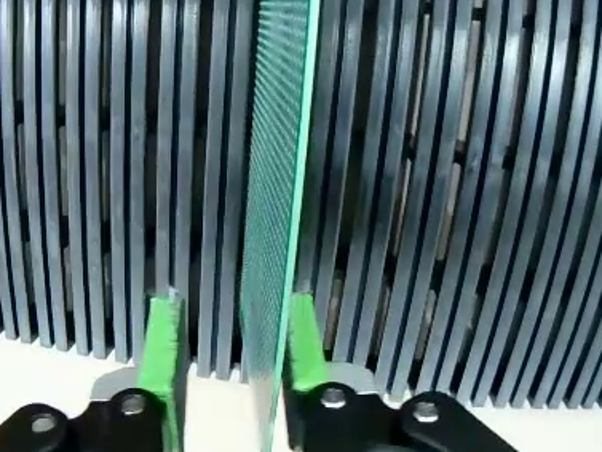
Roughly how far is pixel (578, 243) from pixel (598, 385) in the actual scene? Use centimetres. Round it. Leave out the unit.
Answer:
6
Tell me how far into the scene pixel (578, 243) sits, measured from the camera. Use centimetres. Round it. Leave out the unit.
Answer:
18
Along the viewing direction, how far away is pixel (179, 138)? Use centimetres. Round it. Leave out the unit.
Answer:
18
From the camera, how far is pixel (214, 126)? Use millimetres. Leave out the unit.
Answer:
173
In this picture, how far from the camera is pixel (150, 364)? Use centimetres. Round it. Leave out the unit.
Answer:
12
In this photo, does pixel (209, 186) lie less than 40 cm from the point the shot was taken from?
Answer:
Yes.
